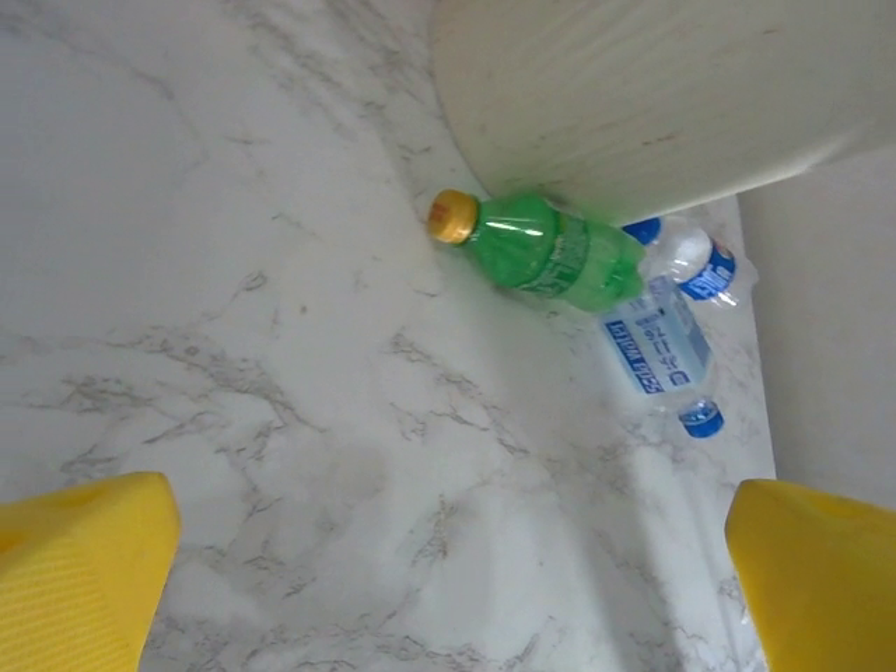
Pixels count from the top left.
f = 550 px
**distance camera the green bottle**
Around 32.7 centimeters

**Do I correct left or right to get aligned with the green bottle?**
Right

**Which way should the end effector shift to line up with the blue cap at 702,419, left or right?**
Right

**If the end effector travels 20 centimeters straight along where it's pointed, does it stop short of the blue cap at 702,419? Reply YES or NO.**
YES

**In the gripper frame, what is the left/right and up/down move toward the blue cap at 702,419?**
20.8 centimeters to the right, 21.5 centimeters down

